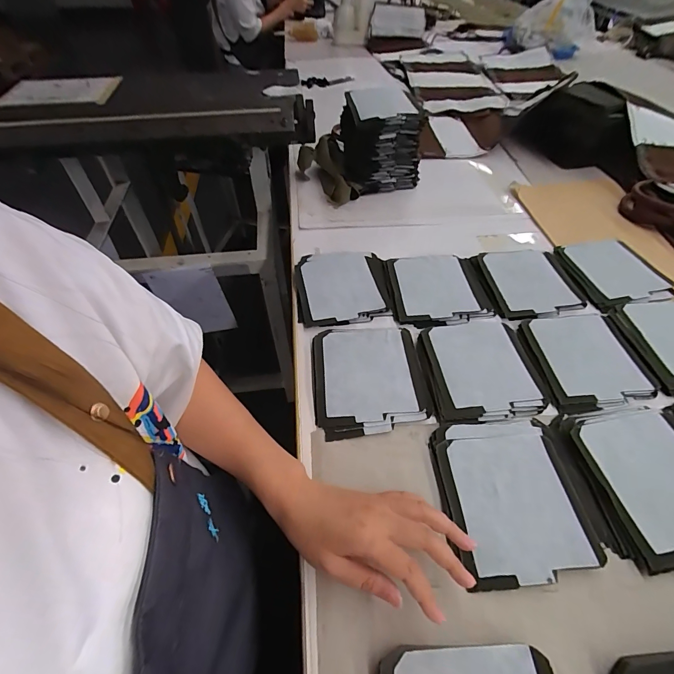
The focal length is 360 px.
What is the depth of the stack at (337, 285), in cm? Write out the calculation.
Edges: (296, 289), (389, 289)
Actual span ~ 14.1 cm
Apparent span = 389 - 296 = 93 px
Depth = focal length * actual span / apparent span = 360 * 14.1 / 93 = 54.6 cm
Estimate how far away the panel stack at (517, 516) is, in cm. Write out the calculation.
Edges: (484, 424), (543, 585)
Actual span ~ 17.2 cm
Apparent span = sqrt((543 - 484)**2 + (585 - 424)**2) = 171 px
Depth = focal length * actual span / apparent span = 360 * 17.2 / 171 = 36.2 cm
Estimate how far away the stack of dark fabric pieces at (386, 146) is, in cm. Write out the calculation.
Edges: (381, 87), (381, 192)
Actual span ~ 21.0 cm
Apparent span = 192 - 87 = 105 px
Depth = focal length * actual span / apparent span = 360 * 21.0 / 105 = 72.0 cm
